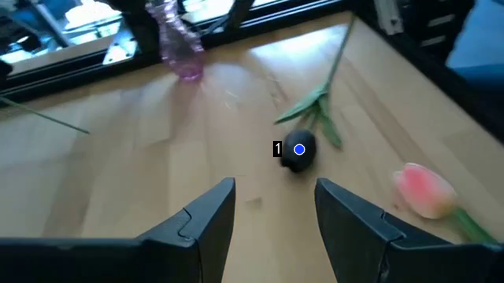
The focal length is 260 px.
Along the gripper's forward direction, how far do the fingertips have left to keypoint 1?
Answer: about 128 millimeters
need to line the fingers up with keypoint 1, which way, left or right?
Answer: right
